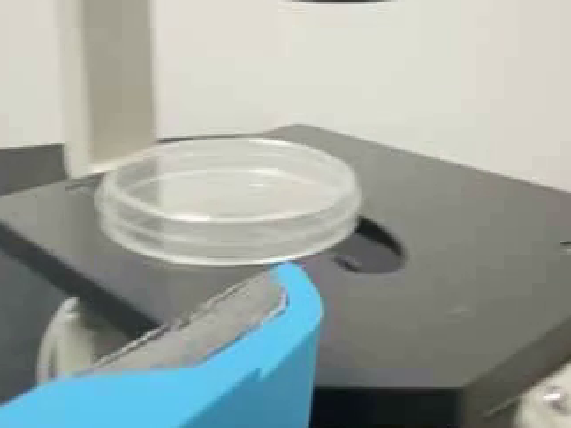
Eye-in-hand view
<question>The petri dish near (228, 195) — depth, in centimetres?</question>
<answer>Estimated at 28.6 cm.</answer>
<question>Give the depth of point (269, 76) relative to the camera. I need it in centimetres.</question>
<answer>About 100.6 cm.</answer>
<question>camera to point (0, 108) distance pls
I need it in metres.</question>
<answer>Close to 1.000 m.</answer>
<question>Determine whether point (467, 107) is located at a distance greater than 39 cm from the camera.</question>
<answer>yes</answer>
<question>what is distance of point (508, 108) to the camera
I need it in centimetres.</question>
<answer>77.2 cm.</answer>
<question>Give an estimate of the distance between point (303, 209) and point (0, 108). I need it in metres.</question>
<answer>Roughly 0.854 m in a straight line.</answer>
